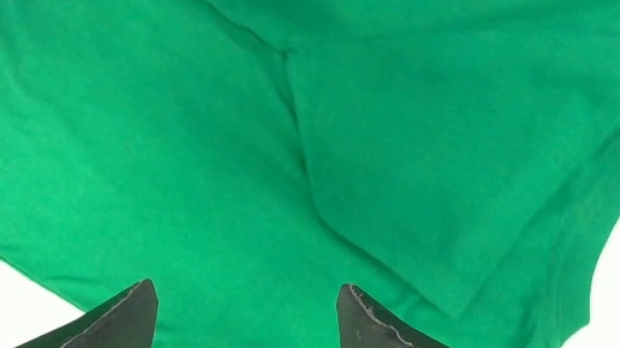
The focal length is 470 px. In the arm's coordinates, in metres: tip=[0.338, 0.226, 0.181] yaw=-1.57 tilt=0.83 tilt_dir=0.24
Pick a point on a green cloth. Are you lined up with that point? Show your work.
Green cloth: at (258, 129)
Spot straight below the gripper: (319, 246)
Error right in the image ≈ -0.041 m
Error up in the image ≈ 0.075 m
Image right, in the arm's axes = (cos(yaw), sin(yaw)) = (cos(-1.57), sin(-1.57)) = (0.001, -1.000)
Image up, in the arm's axes = (-sin(yaw), cos(yaw)) = (1.000, 0.001)
Move = error right · image right + error up · image up = -0.041 · (0.001, -1.000) + 0.075 · (1.000, 0.001) = (0.075, 0.041) m
Target = tip + move = (0.338, 0.226) + (0.075, 0.041) = (0.413, 0.267) m
Distance to move = √(0.075² + 0.041²) = 0.085 m
Lined up (within 0.02 m)? 0.085 ≥ 0.02, so no
